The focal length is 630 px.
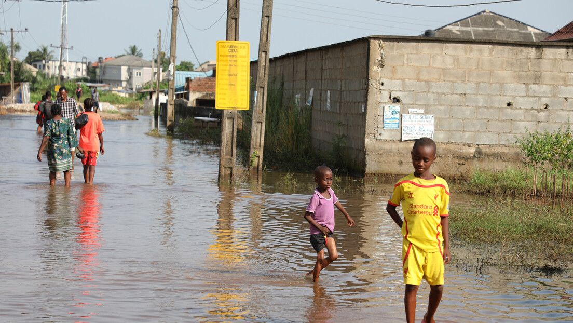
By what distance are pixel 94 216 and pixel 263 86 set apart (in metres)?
6.57

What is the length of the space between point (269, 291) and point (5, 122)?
32.9m

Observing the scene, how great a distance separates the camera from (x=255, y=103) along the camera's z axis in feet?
48.6

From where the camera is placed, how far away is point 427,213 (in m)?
4.62

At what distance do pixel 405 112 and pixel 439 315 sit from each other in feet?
29.8

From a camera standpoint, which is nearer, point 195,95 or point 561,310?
point 561,310

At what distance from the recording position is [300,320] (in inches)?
196

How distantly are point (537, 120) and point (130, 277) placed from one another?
35.5 ft

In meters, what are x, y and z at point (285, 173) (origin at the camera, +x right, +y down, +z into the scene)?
(-0.03, 0.28, 15.24)

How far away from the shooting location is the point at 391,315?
5.13 metres

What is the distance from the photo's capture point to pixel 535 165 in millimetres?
11359

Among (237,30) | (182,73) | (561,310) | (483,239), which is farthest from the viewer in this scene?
(182,73)

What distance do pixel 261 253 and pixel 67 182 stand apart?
586cm

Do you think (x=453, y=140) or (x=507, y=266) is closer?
(x=507, y=266)

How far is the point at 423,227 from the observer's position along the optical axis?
15.2 ft

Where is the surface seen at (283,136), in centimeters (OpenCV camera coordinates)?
(-9, -70, 1748)

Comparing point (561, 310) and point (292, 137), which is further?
point (292, 137)

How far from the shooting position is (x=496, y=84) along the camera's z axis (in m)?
13.8

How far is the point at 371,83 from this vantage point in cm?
1366

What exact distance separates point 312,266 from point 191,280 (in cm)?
142

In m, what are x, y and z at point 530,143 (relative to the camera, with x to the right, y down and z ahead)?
(4.83, -0.36, 12.38)

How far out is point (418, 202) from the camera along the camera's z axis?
4633 mm

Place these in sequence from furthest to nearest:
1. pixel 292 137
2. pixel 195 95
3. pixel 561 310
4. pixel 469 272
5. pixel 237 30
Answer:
pixel 195 95 → pixel 292 137 → pixel 237 30 → pixel 469 272 → pixel 561 310
